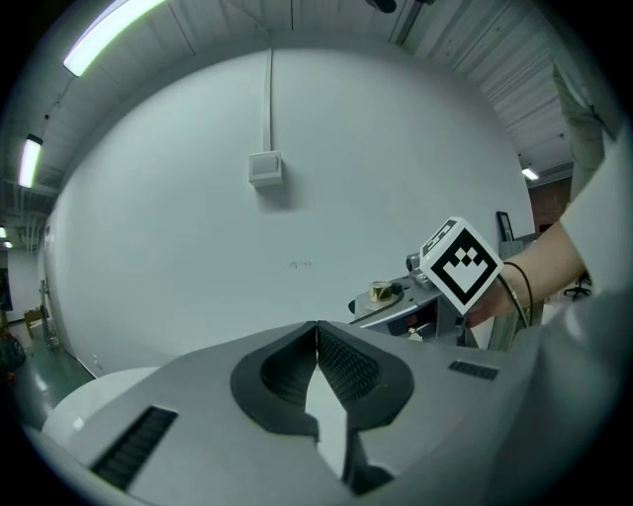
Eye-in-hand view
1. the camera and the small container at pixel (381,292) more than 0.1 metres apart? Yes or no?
Yes.
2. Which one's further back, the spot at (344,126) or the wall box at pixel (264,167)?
spot at (344,126)
